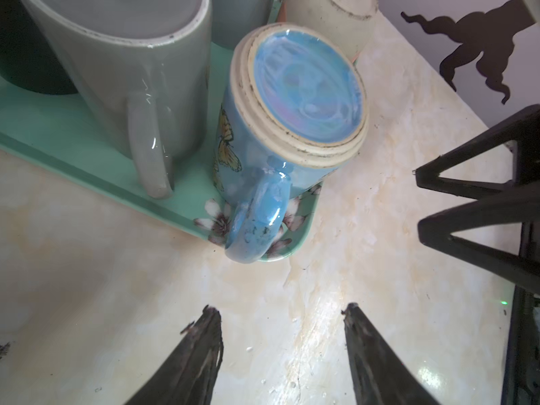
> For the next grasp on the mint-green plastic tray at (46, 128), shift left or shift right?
left
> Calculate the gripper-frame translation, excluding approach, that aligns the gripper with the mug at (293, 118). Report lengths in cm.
1 cm to the right and 7 cm up
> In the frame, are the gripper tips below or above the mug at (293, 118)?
below
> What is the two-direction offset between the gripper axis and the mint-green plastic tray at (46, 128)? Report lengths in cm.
18 cm to the left and 5 cm up
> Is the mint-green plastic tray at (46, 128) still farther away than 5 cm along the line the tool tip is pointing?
yes
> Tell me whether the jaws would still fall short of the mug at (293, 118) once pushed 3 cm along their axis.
yes
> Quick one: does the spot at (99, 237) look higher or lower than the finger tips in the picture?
higher
